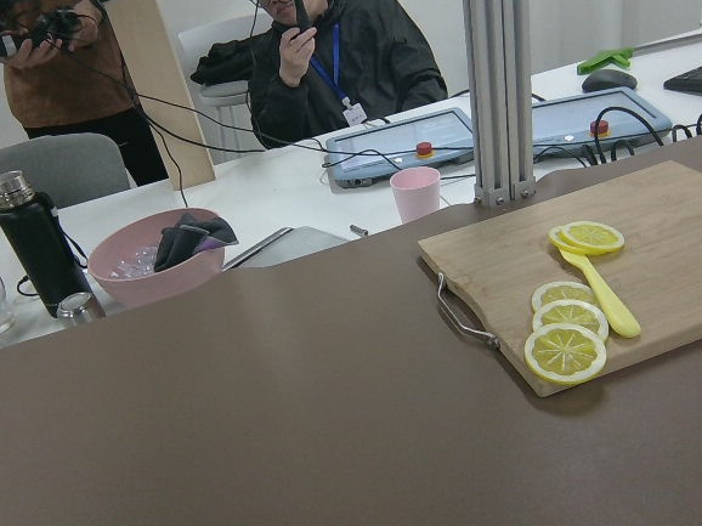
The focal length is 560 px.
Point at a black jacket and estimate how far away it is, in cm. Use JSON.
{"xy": [391, 75], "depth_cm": 160.5}
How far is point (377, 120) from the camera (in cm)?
131.6
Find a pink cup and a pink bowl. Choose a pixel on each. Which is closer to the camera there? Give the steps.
Pink cup: at (415, 185), depth ≈ 88.2 cm
Pink bowl: at (134, 292), depth ≈ 73.7 cm
Depths: 73.7 < 88.2
Closer to the camera: pink bowl
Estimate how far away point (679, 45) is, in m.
1.403
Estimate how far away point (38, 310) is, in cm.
90.2
